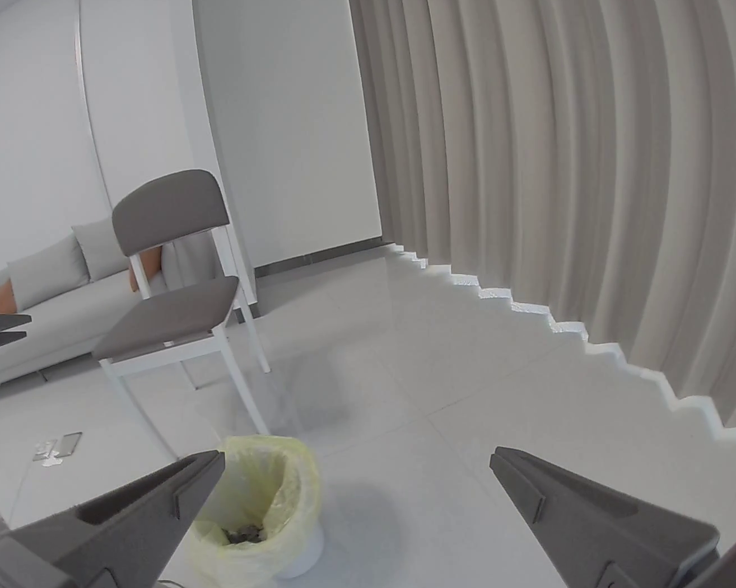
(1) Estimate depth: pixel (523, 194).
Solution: 43.5 inches
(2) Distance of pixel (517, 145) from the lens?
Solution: 40.8 inches
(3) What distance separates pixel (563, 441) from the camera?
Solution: 25.1 inches
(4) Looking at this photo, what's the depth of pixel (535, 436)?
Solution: 26.7 inches
